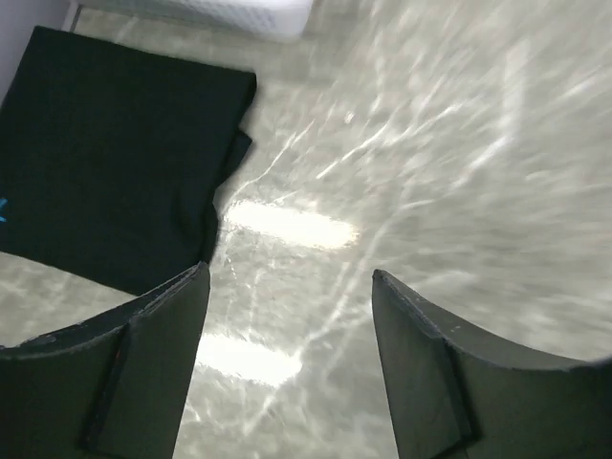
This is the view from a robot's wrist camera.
> Can you tell how far the black t-shirt at <116, 163> is from the camera?
358mm
> What's the range from the camera to the marble table at <460, 143>?
348mm
> What is the depth value of pixel <28, 195>?
366mm
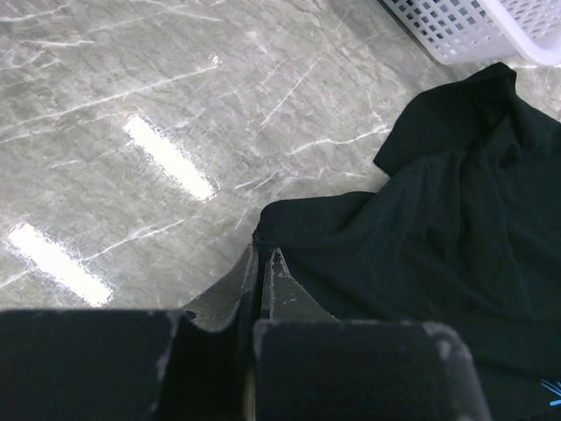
> Can you tell how far pixel <514, 33> is from the camera?
257mm
> What's the range from the camera to pixel <181, 85>?
275mm
> What is the depth value of the black cloth at <421, 254>?
312mm
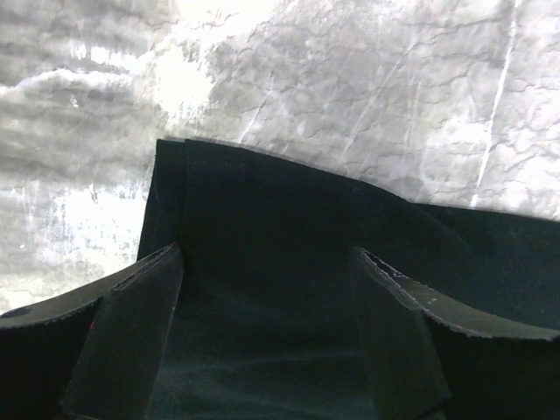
> Can you tell how far the black cloth at <288, 201> is from the camera?
159mm
> What's the range from the camera to pixel <80, 121>?
132mm
> What is the depth value of pixel <415, 147>?
148mm
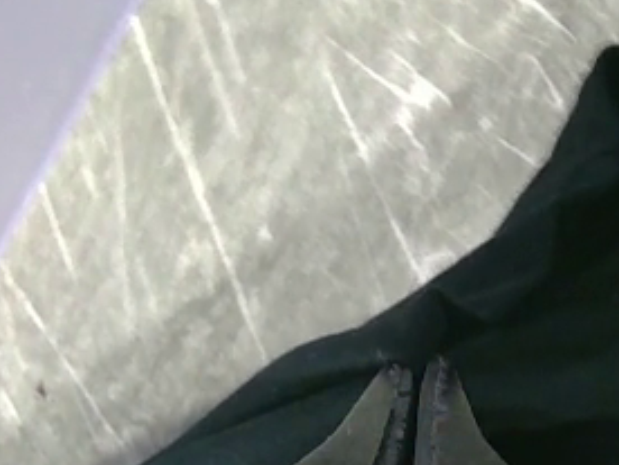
> Can you tell how far pixel <382, 463> is from the camera?
97mm
> What's the range from the camera to pixel <133, 64>?
474mm
> What is the depth value of pixel <319, 236>?
404mm
